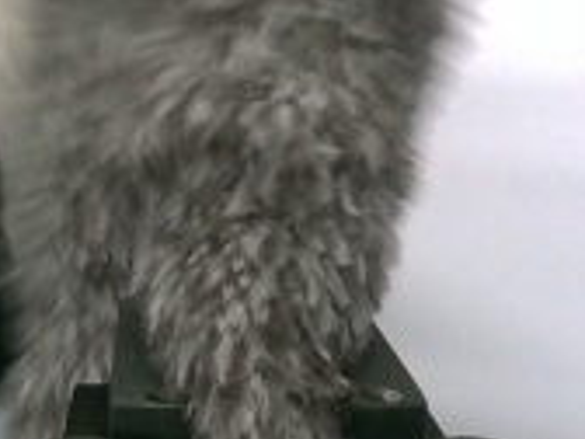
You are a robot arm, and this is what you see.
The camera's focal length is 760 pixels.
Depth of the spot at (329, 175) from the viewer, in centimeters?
8.4 cm

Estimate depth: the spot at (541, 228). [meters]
0.232 m

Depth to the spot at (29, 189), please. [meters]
0.099 m

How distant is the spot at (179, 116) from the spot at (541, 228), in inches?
6.7 in

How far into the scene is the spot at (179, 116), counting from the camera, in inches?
3.3 in

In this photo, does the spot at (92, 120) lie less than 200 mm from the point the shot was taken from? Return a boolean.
true

